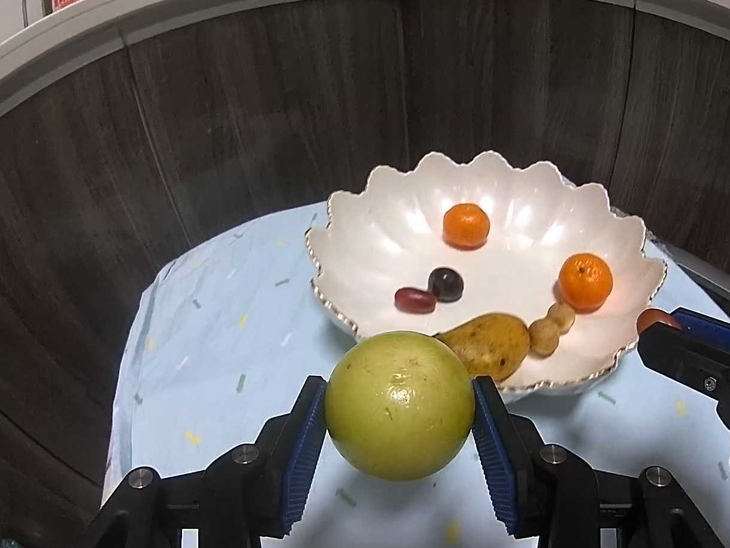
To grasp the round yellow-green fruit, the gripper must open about 43 mm.
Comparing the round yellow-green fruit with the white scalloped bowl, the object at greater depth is the white scalloped bowl.
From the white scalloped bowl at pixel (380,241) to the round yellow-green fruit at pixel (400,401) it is 263 mm.
